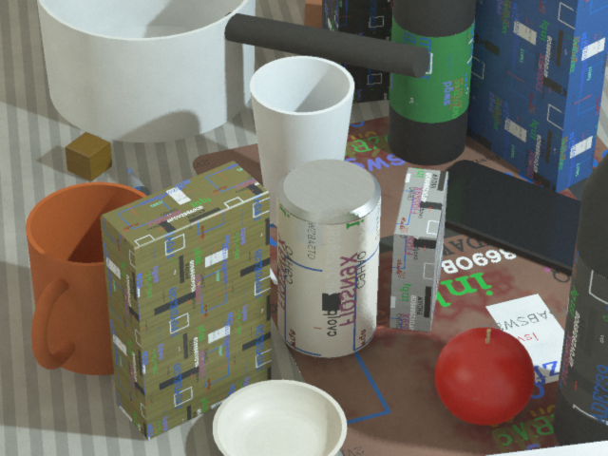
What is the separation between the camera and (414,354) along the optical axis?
118.1 centimetres

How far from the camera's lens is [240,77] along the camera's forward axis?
1.38 meters

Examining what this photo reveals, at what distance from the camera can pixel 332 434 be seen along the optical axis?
43.63 inches

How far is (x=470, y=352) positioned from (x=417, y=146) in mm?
273

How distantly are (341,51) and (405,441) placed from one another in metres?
0.30

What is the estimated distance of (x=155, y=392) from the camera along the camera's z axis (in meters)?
1.10

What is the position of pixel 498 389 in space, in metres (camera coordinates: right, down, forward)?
(0.120, 0.099, 1.093)

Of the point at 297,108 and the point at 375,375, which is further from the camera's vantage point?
the point at 297,108

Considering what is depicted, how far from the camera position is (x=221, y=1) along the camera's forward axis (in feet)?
4.76

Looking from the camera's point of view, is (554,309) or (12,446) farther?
(554,309)

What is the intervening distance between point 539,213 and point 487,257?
58 millimetres

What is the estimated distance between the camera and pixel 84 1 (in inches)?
57.06

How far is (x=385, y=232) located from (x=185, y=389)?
236 millimetres

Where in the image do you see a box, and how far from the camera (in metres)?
(188, 296), 1.070 metres

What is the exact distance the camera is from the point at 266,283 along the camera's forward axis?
3.630 ft

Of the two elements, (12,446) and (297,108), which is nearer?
(12,446)

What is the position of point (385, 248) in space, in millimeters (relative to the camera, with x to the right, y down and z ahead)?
(58, 15, 1268)

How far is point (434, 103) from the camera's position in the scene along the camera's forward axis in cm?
130.8
